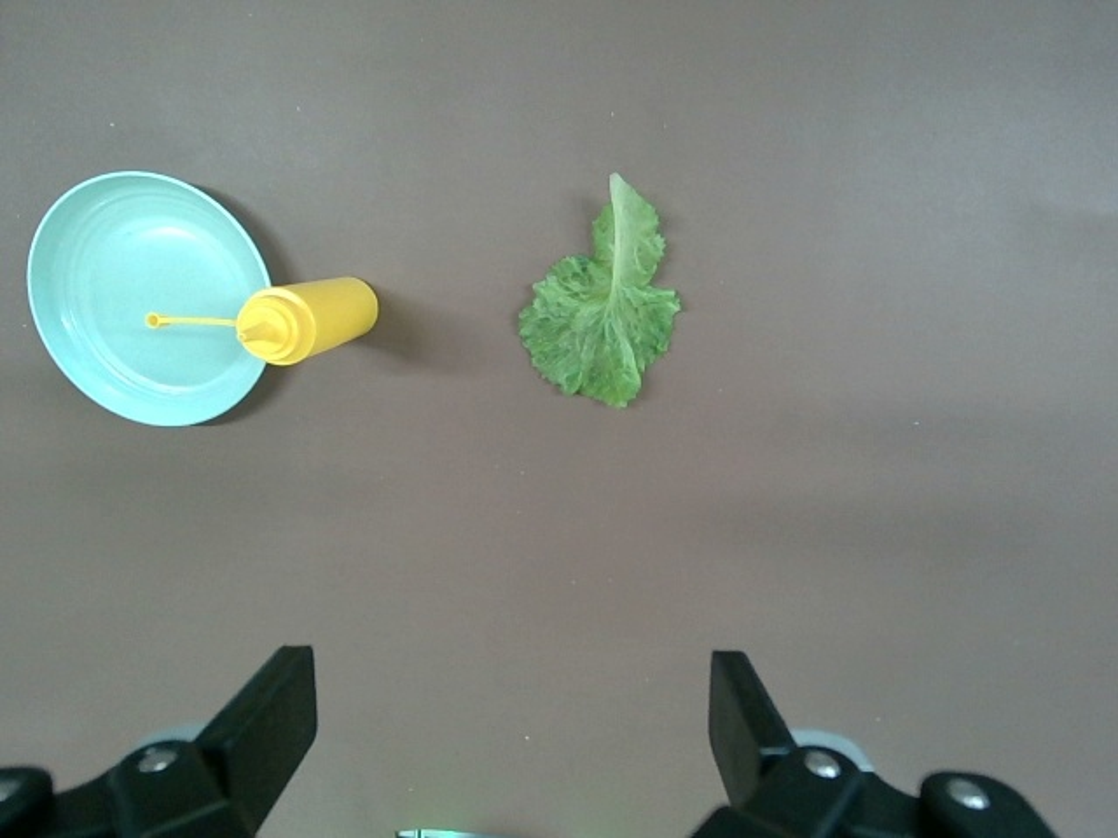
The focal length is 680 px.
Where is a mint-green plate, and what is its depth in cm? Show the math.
Pixel: (130, 245)
Edge pixels: (137, 421), (157, 174)
Size in the image = sqrt((157 - 137)^2 + (421 - 174)^2) = 248 px
Actual size ≈ 19.8 cm
Depth = focal length * actual size / size in the image = 680 * 19.8 / 248 = 54.3 cm
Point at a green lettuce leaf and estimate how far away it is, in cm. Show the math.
Pixel: (596, 323)
Edge pixels: (554, 383), (659, 235)
Size in the image = sqrt((659 - 554)^2 + (383 - 235)^2) = 181 px
Actual size ≈ 14.1 cm
Depth = focal length * actual size / size in the image = 680 * 14.1 / 181 = 53.0 cm
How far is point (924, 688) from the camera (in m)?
0.61
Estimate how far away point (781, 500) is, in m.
0.57
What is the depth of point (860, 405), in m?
0.55
